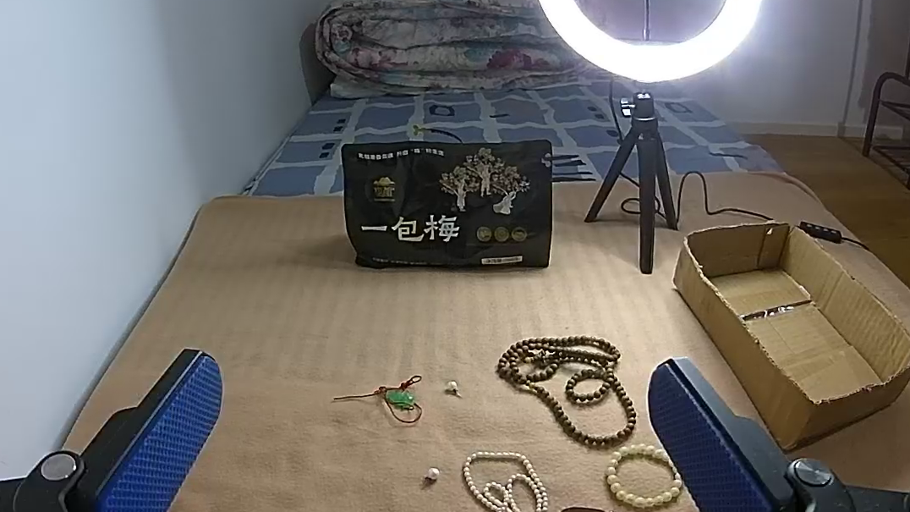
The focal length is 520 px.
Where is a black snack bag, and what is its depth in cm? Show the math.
Pixel: (450, 206)
Opposite edges: (343, 204), (551, 204)
Span in pixels = 551 - 343 = 208 px
Actual span: about 23.6 cm
Depth = focal length * actual span / span in pixels = 520 * 23.6 / 208 = 59.0 cm
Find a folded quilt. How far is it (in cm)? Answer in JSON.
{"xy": [429, 32], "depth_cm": 125.9}
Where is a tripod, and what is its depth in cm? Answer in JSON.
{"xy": [647, 162], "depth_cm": 57.0}
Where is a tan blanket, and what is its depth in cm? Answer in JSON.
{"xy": [276, 337], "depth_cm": 50.6}
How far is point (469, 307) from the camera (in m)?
0.539
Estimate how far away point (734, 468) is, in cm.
6.9
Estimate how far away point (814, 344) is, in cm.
41.3
